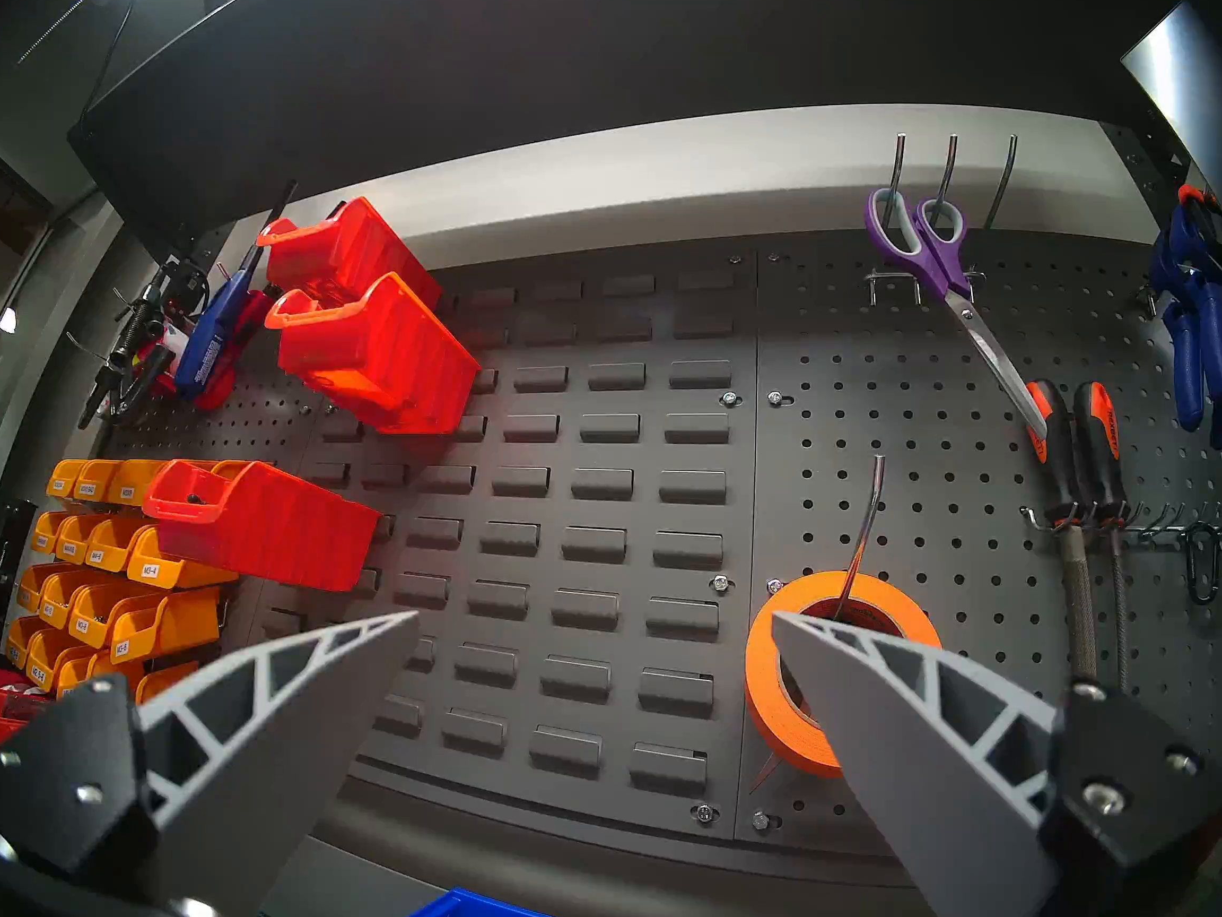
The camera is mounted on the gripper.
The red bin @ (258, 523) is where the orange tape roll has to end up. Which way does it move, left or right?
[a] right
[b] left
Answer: b
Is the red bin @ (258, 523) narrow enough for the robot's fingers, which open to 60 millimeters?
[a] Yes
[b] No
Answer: b
